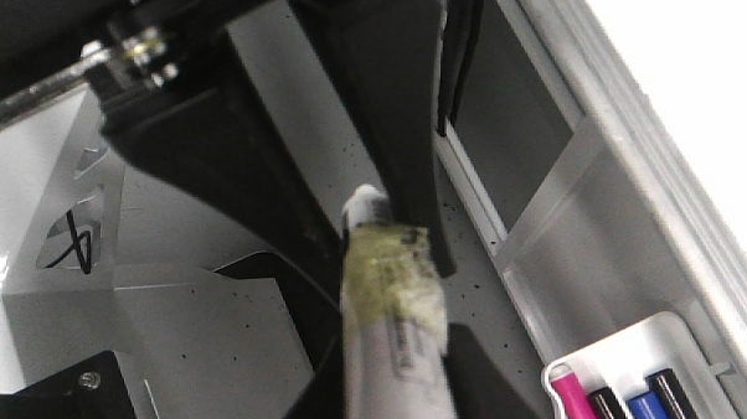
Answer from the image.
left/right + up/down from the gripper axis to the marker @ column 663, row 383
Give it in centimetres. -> The gripper should go 15.1 centimetres to the right and 14.5 centimetres down.
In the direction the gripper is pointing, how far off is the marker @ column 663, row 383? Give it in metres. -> Still 0.192 metres.
